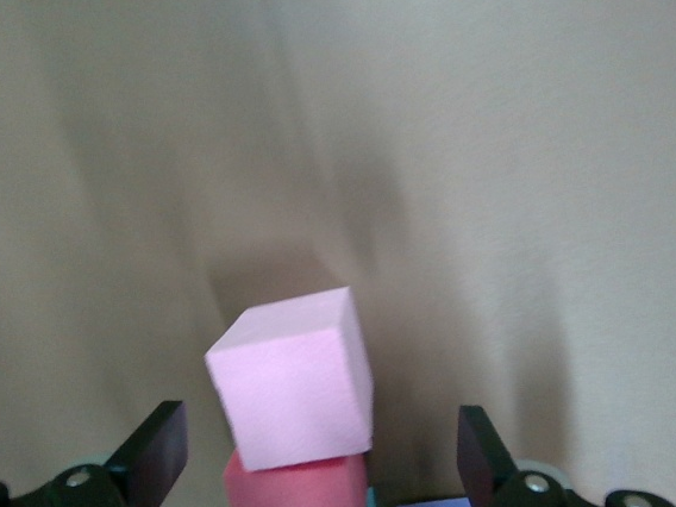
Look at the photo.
point [357, 315] range from camera (cm): 25
the pink block at [292, 381]–point [640, 30] distance (cm): 23
depth reading for the pink block at [292, 381] (cm): 20
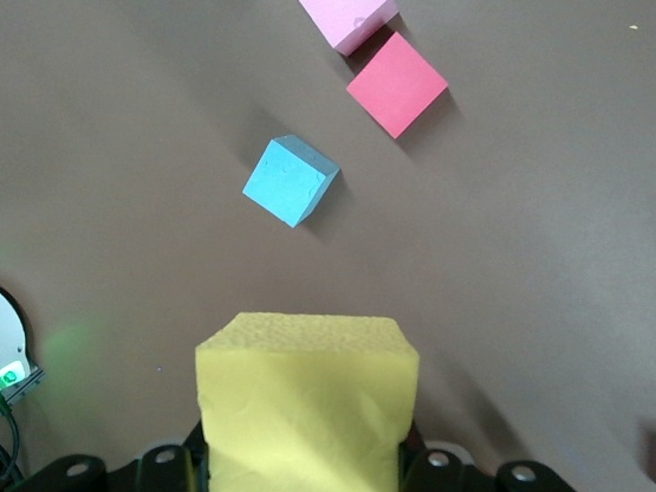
the light blue block at [291, 181] range from camera (cm): 42
the red block at [396, 84]–the pink block at [342, 6] distance (cm): 7
depth reading for the yellow block at [305, 423] (cm): 12
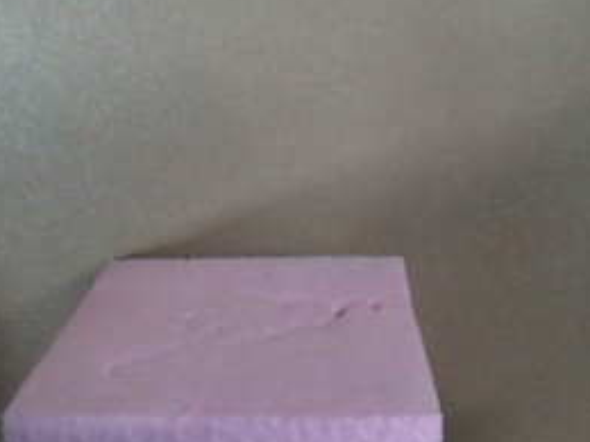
point [375, 32] range from camera (cm): 16
point [53, 372]–point [405, 415] distance (cm): 5
depth reading for point [53, 372] (cm): 13
